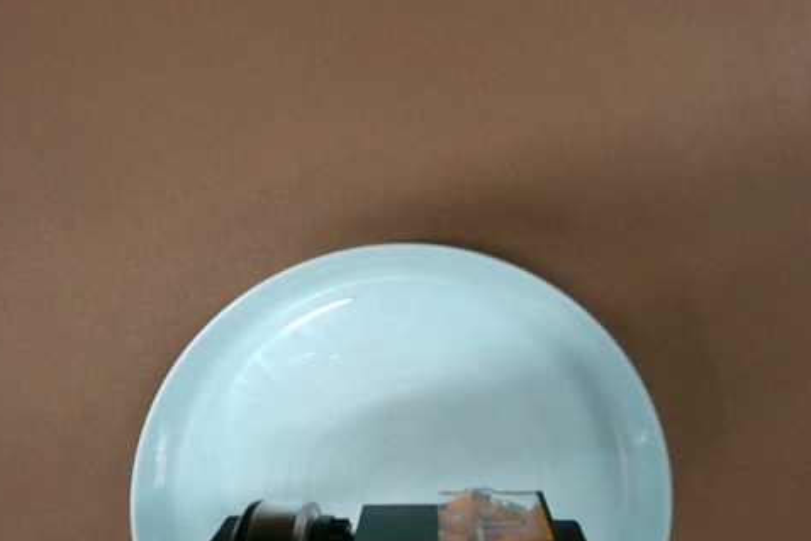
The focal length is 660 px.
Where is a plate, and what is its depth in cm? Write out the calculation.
Location: (387, 372)
Edge pixels: (149, 412), (656, 419)
Apparent size = √((656 − 149)² + (419 − 412)²) = 507 px
True size ≈ 17.0 cm
Depth = focal length × true size / apparent size = 660 × 17.0 / 507 = 22.1 cm
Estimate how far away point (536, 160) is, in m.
0.234
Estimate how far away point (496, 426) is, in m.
0.237
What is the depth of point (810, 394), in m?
0.248
